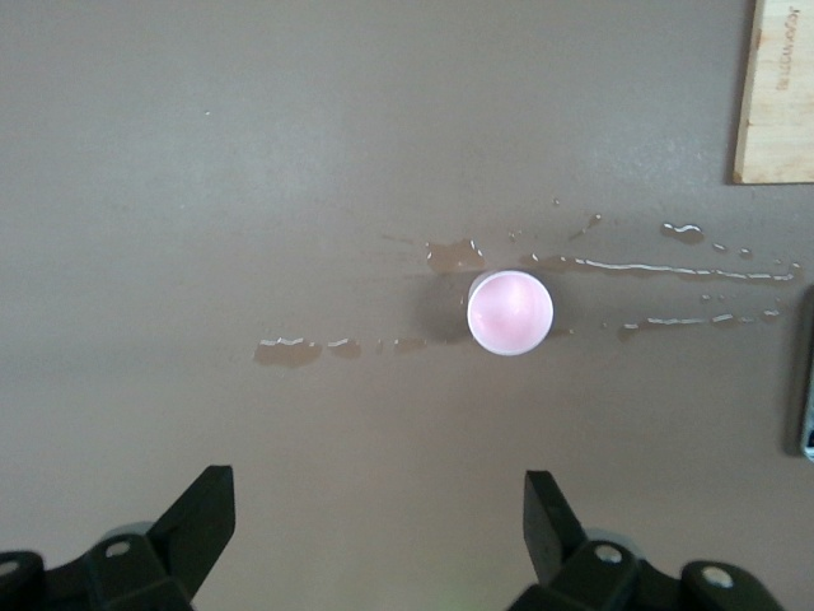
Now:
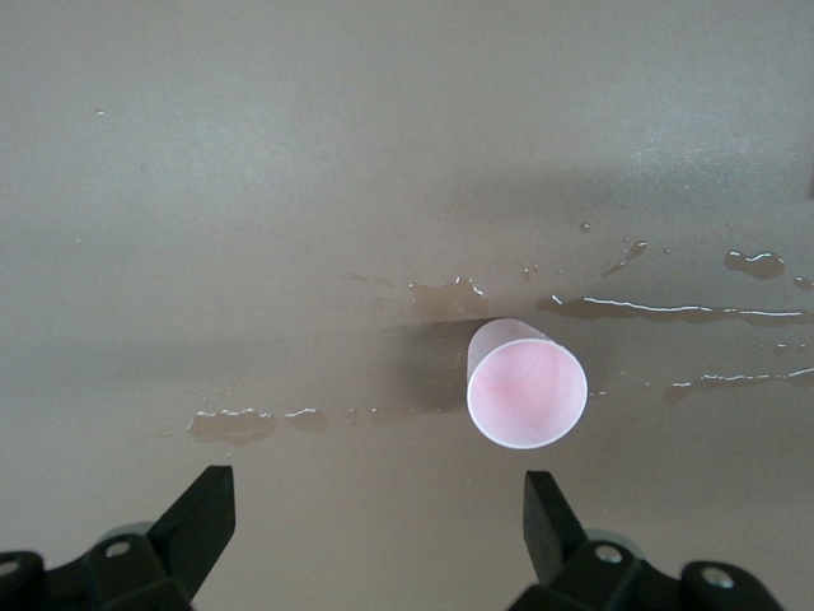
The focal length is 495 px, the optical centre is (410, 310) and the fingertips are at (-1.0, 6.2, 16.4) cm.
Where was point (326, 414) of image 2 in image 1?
[359, 344]
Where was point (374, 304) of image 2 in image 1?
[399, 258]
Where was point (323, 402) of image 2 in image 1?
[358, 334]
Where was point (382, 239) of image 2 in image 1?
[406, 209]
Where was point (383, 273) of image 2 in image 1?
[407, 234]
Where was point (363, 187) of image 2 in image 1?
[394, 170]
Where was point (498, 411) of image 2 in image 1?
[491, 334]
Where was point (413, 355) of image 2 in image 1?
[428, 298]
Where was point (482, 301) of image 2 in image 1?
[480, 257]
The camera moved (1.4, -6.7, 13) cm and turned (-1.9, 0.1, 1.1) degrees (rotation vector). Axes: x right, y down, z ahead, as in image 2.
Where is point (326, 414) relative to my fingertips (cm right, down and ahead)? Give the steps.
Same point in image 1: (359, 344)
Lens distortion: small
Corrected for the turn = (359, 344) rotated by (1.9, -0.1, -1.1) degrees = (359, 329)
Shift in y = 329 − 414 = -85 px
Pixels from centre = 329 − 310 = 19 px
Depth = (focal length × move down − pixels from centre × move ahead) / shift = (495 × (-6.7) − 19 × 13) / (-85) = (-3316.5 − 247) / (-85) = -3563.5 / (-85) = 41.9 cm
Right of the camera = (x − centre x) × depth / focal length = (326 − 410) × 41.9 / 495 = -7.1 cm
Down from the camera = (y − centre y) × depth / focal length = (414 − 310) × 41.9 / 495 = 8.8 cm
From the fingertips = (right, down, depth) − fingertips = (-7.1, 8.8, 41.9) − (-1.0, 6.2, 16.4) = (-6.1, 2.6, 25.5) cm
Between the fingers? no
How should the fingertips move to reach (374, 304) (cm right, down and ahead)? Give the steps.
Same point in image 1: (399, 258)
Lens distortion: small
Corrected for the turn = (399, 258) rotated by (1.9, -0.1, -1.1) degrees = (397, 242)
Shift in y = 242 − 304 = -62 px
Pixels from centre = 242 − 310 = -68 px
Depth = (focal length × move down − pixels from centre × move ahead) / shift = (495 × (-6.7) − (-68) × 13) / (-62) = (-3316.5 − (-884)) / (-62) = -2432.5 / (-62) = 39.2 cm
Right of the camera = (x − centre x) × depth / focal length = (374 − 410) × 39.2 / 495 = -2.9 cm
Down from the camera = (y − centre y) × depth / focal length = (304 − 310) × 39.2 / 495 = -0.5 cm
From the fingertips = (right, down, depth) − fingertips = (-2.9, -0.5, 39.2) − (-1.0, 6.2, 16.4) = (-1.9, -6.7, 22.8) cm
Between the fingers? no
